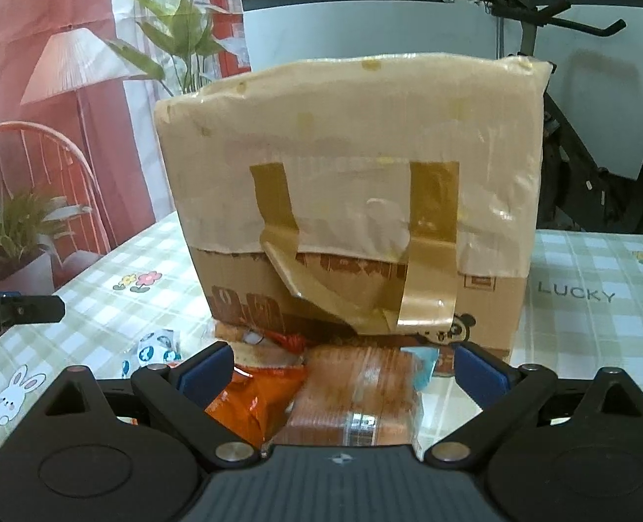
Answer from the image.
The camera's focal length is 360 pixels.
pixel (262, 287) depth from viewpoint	12.0 inches
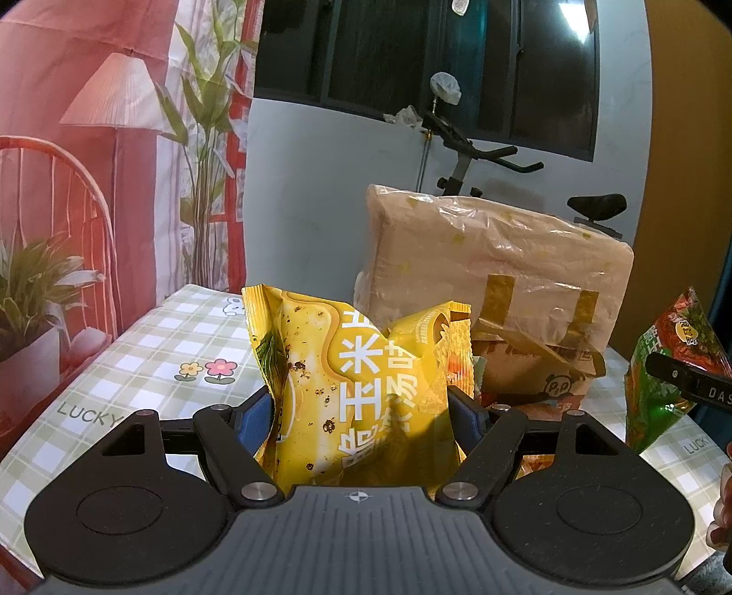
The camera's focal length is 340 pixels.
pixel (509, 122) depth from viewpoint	57.1 inches
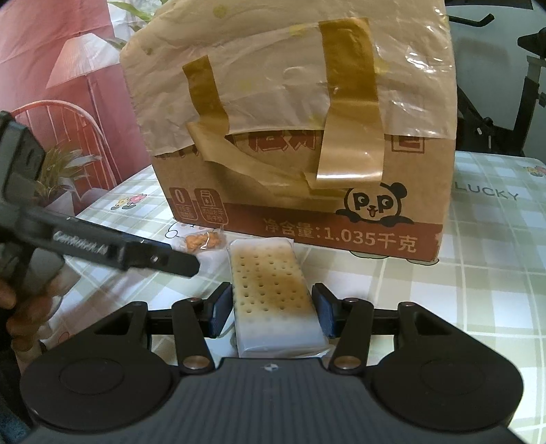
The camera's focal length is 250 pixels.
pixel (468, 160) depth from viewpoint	11.5 inches
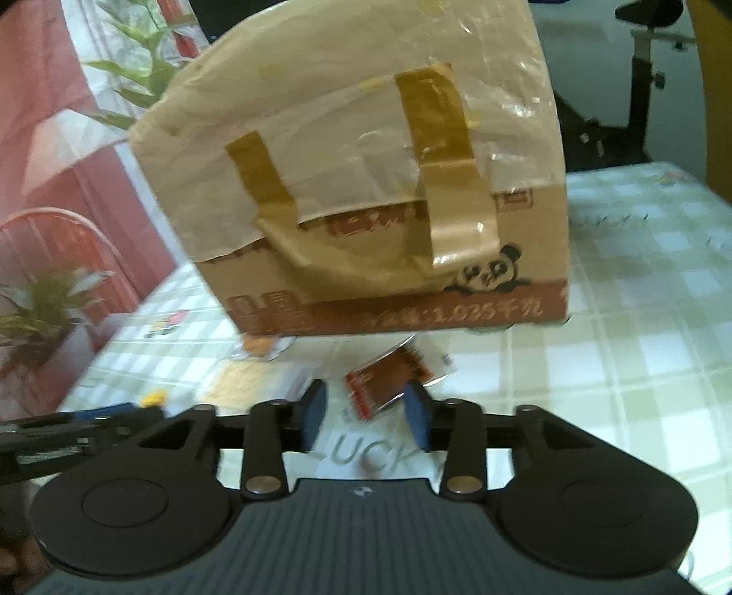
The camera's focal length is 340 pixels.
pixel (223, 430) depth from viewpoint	3.3 inches
